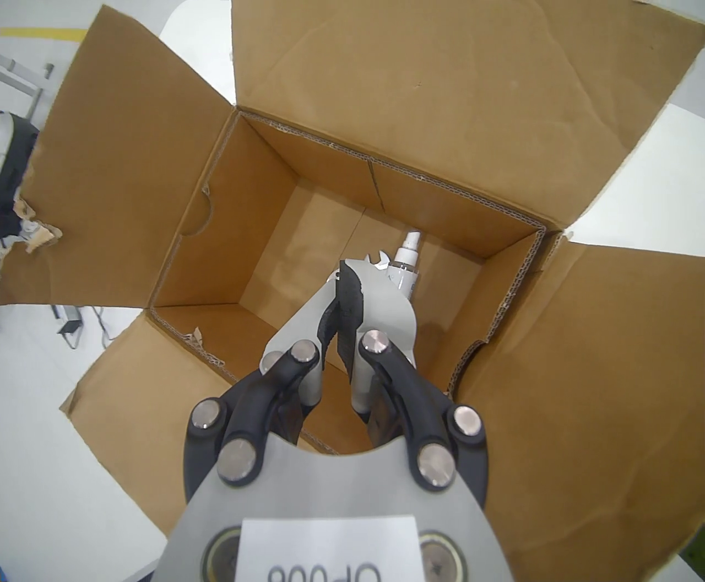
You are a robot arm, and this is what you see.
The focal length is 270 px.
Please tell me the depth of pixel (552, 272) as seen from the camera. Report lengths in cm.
16.6 centimeters.

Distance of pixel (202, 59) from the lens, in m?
0.475 meters.

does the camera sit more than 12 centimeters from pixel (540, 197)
Yes.

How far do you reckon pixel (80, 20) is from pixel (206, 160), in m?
2.775 meters.

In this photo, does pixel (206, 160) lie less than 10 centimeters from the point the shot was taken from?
No.

